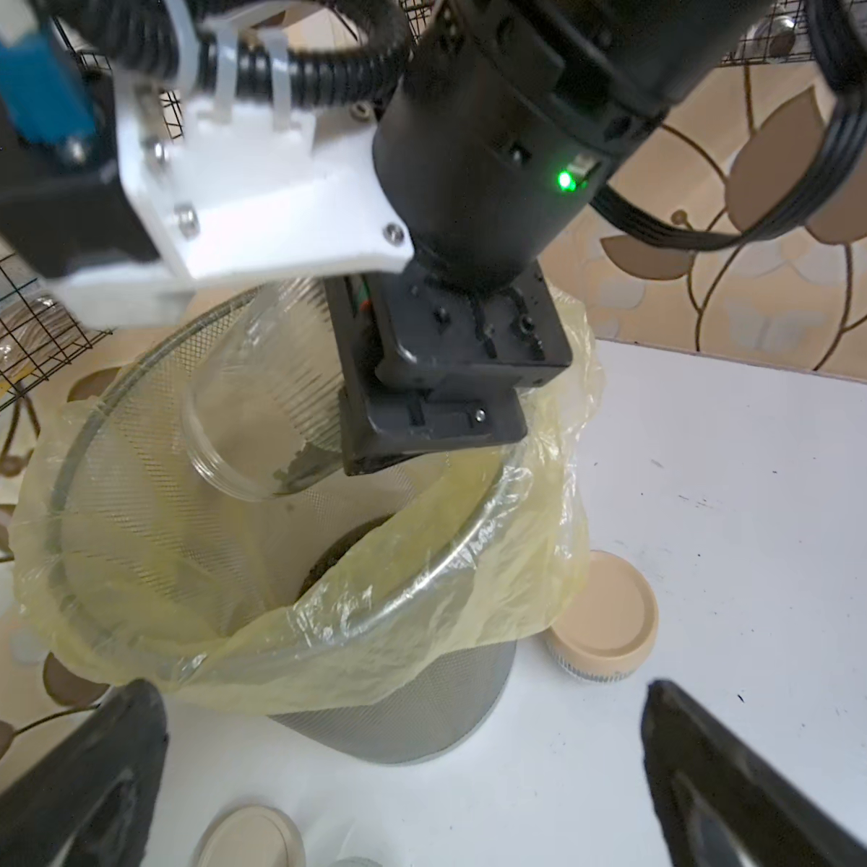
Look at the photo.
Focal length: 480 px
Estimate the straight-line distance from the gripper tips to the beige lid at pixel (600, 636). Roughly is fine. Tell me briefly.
About 29 centimeters from the beige lid at pixel (600, 636).
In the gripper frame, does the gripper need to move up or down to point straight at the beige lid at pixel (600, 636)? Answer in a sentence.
For pointing at the beige lid at pixel (600, 636), the required vertical shift in the gripper's frame is down.
